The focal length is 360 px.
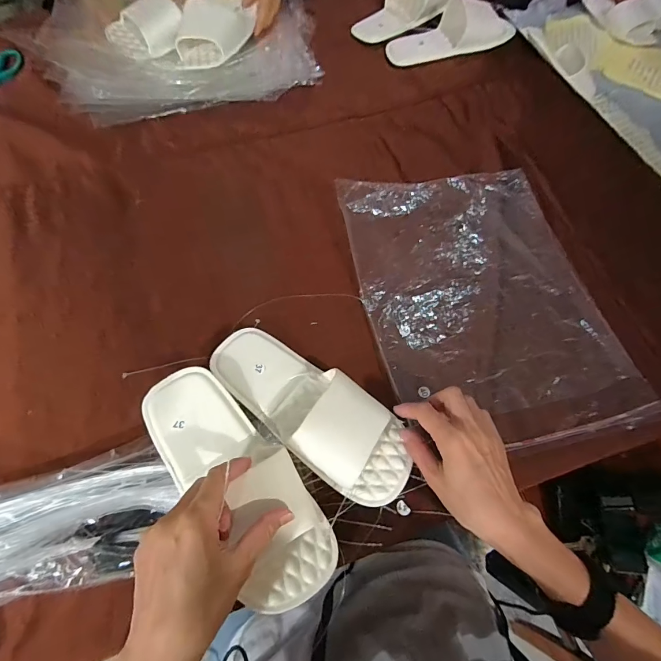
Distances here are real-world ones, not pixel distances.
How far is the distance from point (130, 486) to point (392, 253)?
39.5 centimetres

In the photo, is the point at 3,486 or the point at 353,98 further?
the point at 353,98

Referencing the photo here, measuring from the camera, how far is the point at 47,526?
31.7cm

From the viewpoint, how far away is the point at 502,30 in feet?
2.231

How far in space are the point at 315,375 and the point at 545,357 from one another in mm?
278

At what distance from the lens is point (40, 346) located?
42.4 centimetres

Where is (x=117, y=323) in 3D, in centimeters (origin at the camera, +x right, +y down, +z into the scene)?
(-25.1, -0.6, 43.6)

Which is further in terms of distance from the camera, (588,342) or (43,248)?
(43,248)

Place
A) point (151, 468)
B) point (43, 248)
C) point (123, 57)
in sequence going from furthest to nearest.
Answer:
point (123, 57), point (43, 248), point (151, 468)

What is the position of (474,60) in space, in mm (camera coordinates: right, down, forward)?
(260, -481, 674)

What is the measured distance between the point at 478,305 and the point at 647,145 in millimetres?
686

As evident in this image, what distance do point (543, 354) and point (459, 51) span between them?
0.575 meters

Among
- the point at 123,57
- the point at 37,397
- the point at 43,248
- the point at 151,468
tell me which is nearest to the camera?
the point at 151,468

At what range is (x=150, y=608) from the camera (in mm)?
217

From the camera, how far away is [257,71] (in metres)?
0.605

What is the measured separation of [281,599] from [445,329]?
32.1 cm

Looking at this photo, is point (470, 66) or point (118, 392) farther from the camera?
point (470, 66)

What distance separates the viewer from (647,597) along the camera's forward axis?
583 millimetres

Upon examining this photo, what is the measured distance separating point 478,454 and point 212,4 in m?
0.797

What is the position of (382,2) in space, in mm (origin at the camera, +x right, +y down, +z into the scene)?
(108, -663, 774)

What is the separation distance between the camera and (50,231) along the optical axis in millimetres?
490

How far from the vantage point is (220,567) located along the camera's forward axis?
0.776 feet

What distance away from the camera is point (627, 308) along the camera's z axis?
67.5 cm
